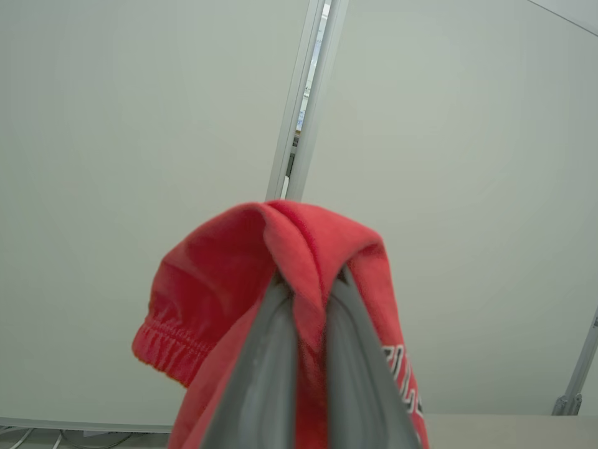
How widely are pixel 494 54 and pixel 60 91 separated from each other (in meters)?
0.914

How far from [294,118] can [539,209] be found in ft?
2.336

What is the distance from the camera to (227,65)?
1.938ft

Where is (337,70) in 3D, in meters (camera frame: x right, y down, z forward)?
(0.079, -0.320, 0.626)

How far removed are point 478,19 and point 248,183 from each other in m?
0.646

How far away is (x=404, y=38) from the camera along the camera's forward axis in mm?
637

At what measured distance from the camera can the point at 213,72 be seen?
58.8cm

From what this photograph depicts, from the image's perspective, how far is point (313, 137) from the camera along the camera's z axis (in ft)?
2.128

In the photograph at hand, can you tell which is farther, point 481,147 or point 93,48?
point 481,147

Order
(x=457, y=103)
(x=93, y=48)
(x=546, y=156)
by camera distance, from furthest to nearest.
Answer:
(x=546, y=156) > (x=457, y=103) > (x=93, y=48)

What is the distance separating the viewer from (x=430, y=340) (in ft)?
2.633

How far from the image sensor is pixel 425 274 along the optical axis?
2.498 ft

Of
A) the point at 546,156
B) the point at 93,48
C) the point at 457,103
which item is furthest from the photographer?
the point at 546,156

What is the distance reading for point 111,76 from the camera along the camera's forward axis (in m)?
0.554

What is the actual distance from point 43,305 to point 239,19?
67.1 cm

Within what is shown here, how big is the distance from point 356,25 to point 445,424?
2.459ft

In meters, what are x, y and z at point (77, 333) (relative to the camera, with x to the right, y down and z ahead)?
(-0.448, 0.221, 0.625)

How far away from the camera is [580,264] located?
864 millimetres

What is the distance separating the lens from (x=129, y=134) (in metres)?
0.579

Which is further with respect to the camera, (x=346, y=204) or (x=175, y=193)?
(x=346, y=204)

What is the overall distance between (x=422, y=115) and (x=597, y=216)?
677 mm

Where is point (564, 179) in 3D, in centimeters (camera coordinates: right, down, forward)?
(74.0, -12.4, 79.3)

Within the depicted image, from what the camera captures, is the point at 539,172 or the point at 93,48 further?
the point at 539,172
